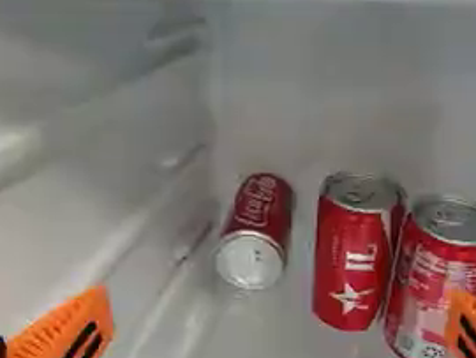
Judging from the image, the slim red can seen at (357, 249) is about 0.108 metres long.
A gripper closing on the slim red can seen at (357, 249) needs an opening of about 0.050 metres.
